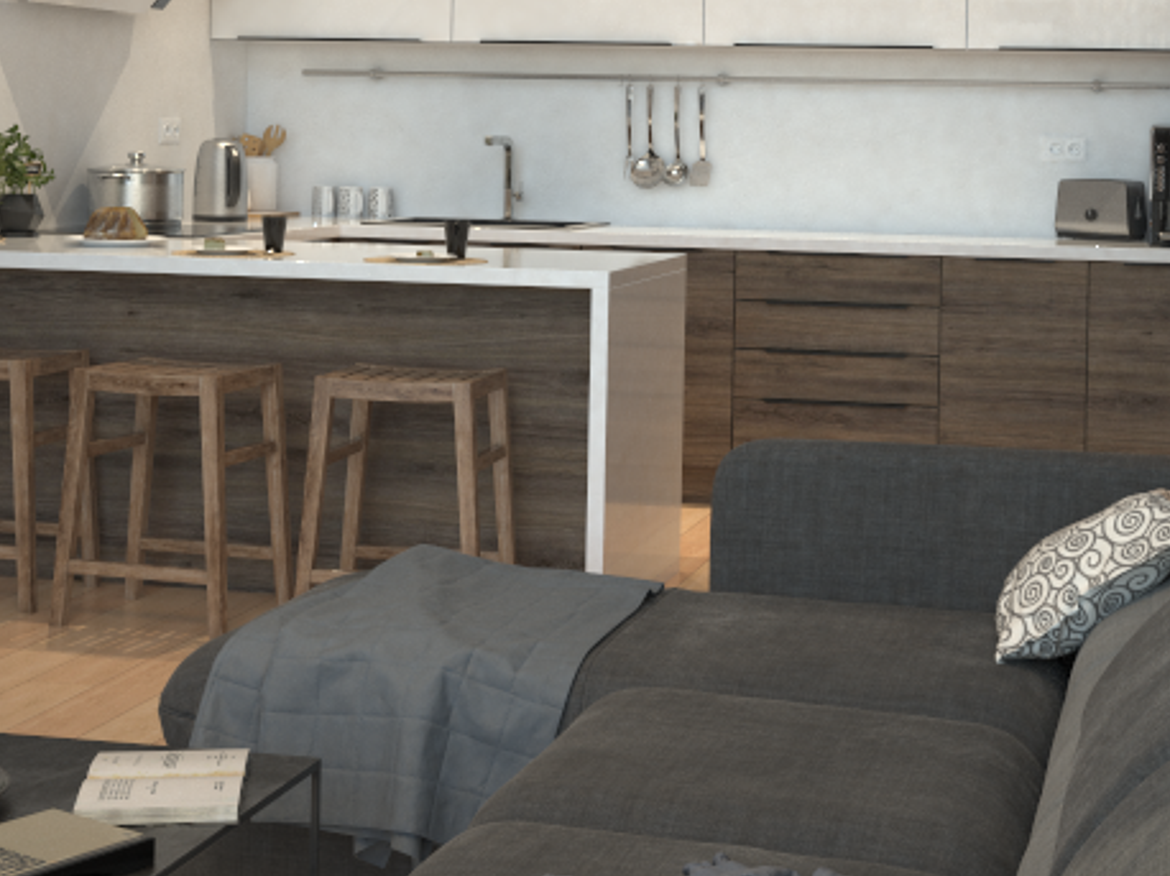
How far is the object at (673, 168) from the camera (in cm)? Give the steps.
Endpoints: (676, 82), (676, 185)
Actual size ≈ 35.2 cm
Size in the image = 185 - 82 = 103 px
Focal length ≈ 2270 px
Distance from the camera = focal length × actual size / size in the image = 2270 × 35.2 / 103 = 775.8 cm
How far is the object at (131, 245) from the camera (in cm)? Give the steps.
Endpoints: (73, 242), (169, 243)
Actual size ≈ 25.0 cm
Size in the image = √((169 - 73)² + (243 - 242)²) = 96 px
Distance from the camera = focal length × actual size / size in the image = 2270 × 25.0 / 96 = 591.1 cm
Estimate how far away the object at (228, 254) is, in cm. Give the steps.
Endpoints: (179, 253), (291, 255)
Actual size ≈ 28.1 cm
Size in the image = √((291 - 179)² + (255 - 253)²) = 112 px
Distance from the camera = focal length × actual size / size in the image = 2270 × 28.1 / 112 = 569.5 cm
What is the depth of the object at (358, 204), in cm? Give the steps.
Endpoints: (311, 204), (394, 202)
Actual size ≈ 28.8 cm
Size in the image = √((394 - 311)² + (204 - 202)²) = 83 px
Distance from the camera = focal length × actual size / size in the image = 2270 × 28.8 / 83 = 787.7 cm
